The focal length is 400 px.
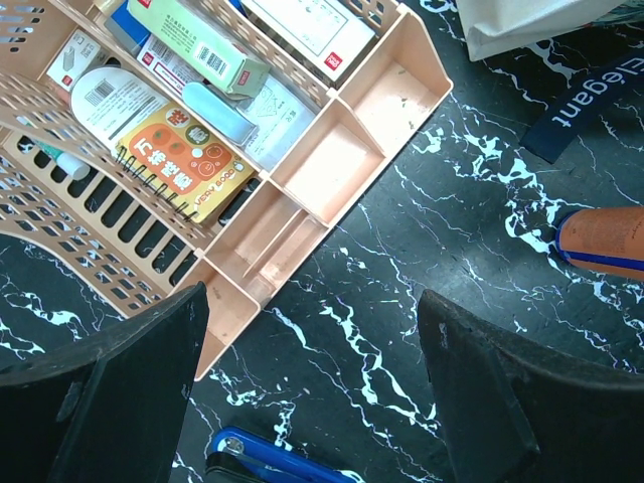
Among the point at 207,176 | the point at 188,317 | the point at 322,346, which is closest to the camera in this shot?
the point at 188,317

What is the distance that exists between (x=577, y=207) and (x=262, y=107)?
1.024ft

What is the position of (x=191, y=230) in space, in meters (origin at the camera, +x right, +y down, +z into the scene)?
(-0.105, -0.011, 0.338)

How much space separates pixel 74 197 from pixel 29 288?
11.2 cm

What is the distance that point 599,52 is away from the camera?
36.1cm

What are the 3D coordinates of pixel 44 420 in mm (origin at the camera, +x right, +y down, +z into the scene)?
(-42, 27, 61)

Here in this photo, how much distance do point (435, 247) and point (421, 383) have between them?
13.7cm

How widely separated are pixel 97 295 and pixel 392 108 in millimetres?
357

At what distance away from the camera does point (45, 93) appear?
1.244 ft

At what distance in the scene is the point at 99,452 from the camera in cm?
7.6

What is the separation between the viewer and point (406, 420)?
0.394 m

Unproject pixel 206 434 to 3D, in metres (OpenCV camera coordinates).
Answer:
(-0.113, 0.200, 0.411)

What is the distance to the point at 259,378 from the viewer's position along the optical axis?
15.90 inches

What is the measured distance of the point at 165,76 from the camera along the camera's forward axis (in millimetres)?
368

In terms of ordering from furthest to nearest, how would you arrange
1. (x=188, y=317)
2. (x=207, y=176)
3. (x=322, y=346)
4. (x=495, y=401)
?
(x=322, y=346)
(x=207, y=176)
(x=188, y=317)
(x=495, y=401)

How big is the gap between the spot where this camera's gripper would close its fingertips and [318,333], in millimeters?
257

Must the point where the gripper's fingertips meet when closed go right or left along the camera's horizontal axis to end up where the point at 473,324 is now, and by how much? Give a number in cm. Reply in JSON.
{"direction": "right", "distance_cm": 4.3}

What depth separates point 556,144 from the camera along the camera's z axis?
1.188 feet

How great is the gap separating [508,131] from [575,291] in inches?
6.52

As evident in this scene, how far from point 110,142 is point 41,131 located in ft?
0.282

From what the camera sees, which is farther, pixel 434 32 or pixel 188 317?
pixel 434 32

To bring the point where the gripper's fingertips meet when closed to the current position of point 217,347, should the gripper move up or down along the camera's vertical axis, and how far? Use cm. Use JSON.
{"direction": "down", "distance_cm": 7.7}

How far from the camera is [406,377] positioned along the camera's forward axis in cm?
39.2

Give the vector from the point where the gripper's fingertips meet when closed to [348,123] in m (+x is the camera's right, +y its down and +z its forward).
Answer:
(0.030, -0.120, 0.183)

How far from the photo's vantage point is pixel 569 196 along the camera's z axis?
0.370 metres

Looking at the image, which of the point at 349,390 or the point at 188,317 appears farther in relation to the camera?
the point at 349,390

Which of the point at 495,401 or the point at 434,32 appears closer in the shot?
the point at 495,401
